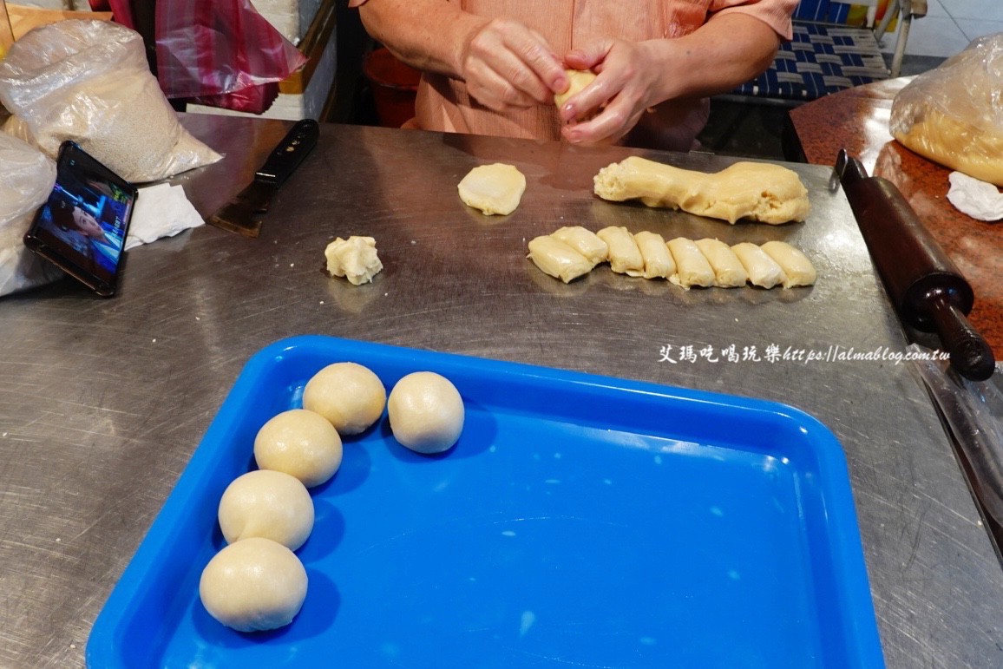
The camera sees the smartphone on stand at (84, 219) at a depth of 1.044 m.
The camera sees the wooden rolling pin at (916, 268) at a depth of 1.073 m.
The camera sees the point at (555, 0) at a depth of 1.256 m.
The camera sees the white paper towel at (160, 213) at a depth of 1.121 m.
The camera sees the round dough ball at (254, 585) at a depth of 0.803 m.
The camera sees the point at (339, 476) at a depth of 0.930 m.
